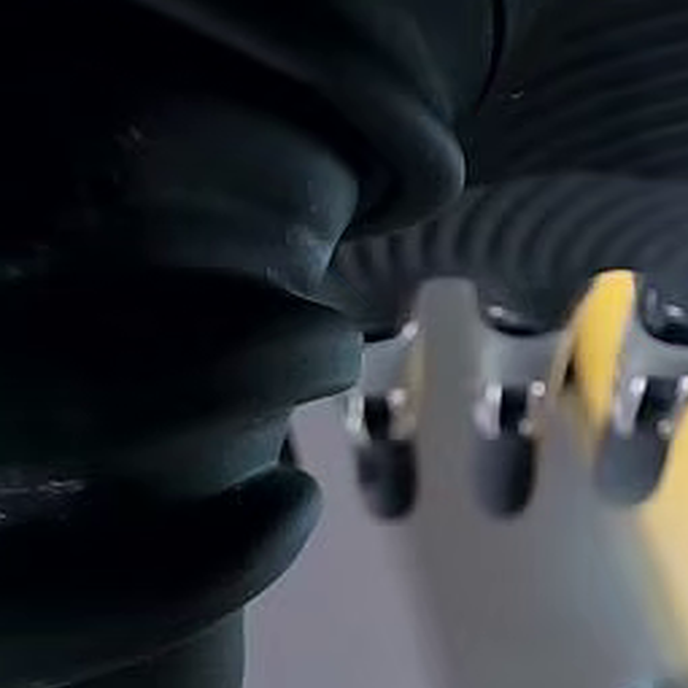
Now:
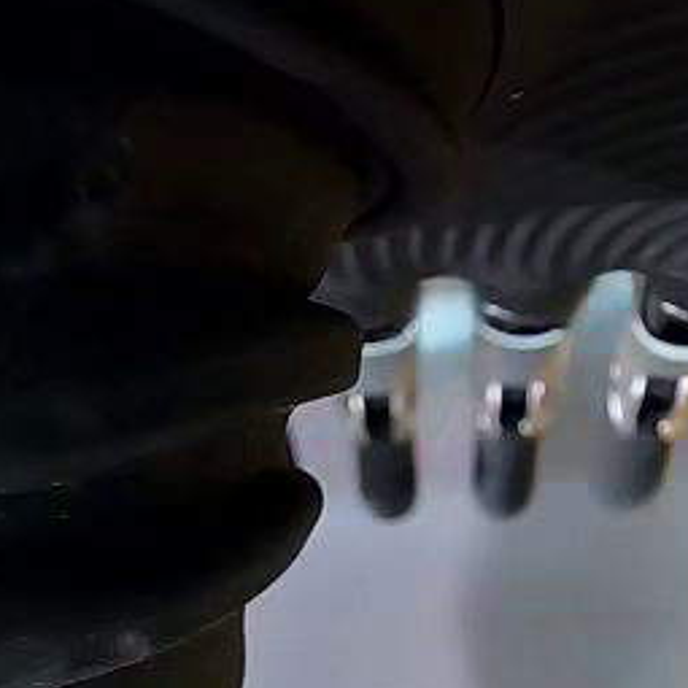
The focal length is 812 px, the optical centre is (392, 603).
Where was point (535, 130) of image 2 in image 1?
on the gripper
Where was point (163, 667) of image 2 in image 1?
on the gripper
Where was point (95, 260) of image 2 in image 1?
on the gripper
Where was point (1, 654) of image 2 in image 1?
on the gripper
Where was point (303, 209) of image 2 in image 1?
on the gripper
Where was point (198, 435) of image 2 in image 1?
on the gripper
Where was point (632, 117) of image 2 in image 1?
on the gripper
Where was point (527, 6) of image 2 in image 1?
on the gripper
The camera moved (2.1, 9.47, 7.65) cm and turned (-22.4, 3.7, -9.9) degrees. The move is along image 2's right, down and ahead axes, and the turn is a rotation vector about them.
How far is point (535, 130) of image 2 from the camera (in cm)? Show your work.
In image 1: it moves with the camera, so can't triangulate
Depth by eye ~ 7.8 cm
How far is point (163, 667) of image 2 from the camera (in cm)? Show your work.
In image 1: it moves with the camera, so can't triangulate
Depth by eye ~ 7.4 cm
